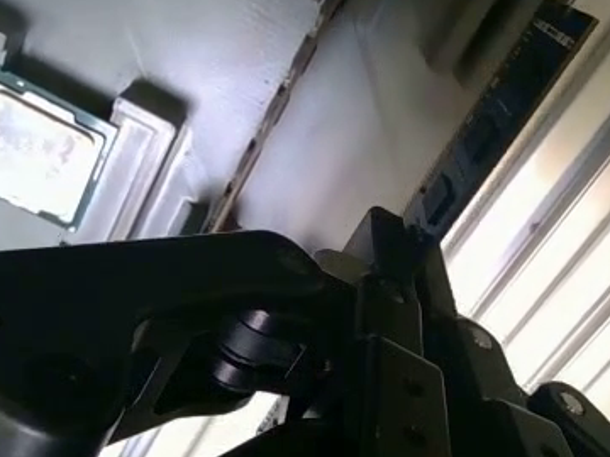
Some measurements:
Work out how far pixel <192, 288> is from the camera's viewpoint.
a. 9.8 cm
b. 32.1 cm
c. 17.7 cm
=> a.
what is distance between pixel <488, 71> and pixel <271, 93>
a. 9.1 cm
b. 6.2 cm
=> b.
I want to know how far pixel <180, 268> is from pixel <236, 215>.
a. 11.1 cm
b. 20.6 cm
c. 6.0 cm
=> a.
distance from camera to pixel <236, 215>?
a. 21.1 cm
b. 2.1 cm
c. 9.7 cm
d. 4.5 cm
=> a.
